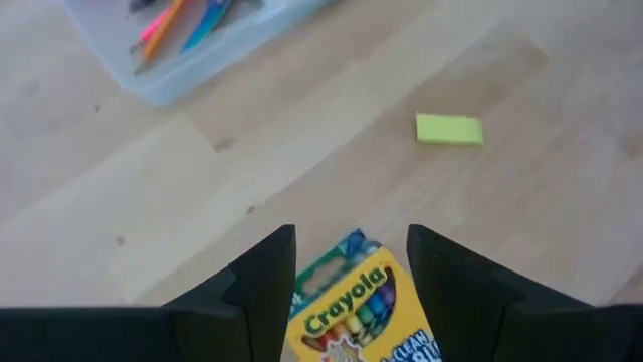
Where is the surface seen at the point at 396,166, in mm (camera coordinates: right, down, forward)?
(51, -12, 228)

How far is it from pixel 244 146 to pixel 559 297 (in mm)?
201

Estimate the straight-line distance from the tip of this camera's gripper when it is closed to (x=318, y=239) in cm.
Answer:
10.4

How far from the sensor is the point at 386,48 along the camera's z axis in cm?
25.6

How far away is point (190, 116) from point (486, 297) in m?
0.224

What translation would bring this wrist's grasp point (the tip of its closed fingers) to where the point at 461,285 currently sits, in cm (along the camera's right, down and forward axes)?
(2.1, 0.4, -3.7)

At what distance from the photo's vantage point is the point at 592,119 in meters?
0.244

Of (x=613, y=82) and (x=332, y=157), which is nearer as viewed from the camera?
(x=332, y=157)

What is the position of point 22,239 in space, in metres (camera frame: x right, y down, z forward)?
(-0.192, 0.036, 0.205)

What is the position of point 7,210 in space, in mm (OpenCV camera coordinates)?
(-206, 18, 210)

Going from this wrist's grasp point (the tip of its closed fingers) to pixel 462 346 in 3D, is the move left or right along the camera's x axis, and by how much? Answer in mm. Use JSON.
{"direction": "right", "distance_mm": 21}

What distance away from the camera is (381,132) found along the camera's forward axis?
23.5cm

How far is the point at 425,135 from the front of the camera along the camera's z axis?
230mm

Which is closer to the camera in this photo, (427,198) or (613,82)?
(427,198)

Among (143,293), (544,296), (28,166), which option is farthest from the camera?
(28,166)

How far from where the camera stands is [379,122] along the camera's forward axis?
23.7 cm

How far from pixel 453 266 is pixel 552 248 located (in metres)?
0.186

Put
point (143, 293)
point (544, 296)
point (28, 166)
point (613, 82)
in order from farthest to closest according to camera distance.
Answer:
point (613, 82) → point (28, 166) → point (143, 293) → point (544, 296)

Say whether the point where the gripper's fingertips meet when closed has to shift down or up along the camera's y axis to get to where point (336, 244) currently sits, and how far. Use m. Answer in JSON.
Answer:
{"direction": "down", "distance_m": 0.020}

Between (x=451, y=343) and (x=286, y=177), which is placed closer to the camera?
(x=451, y=343)

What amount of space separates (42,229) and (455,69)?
31.1 centimetres

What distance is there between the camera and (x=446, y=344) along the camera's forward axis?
0.081 m

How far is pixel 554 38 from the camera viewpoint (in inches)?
10.41

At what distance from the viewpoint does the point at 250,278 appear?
0.070 metres

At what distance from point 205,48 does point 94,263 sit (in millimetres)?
153

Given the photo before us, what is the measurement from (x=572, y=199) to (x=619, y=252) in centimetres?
4.4

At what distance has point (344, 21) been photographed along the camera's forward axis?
26.2cm
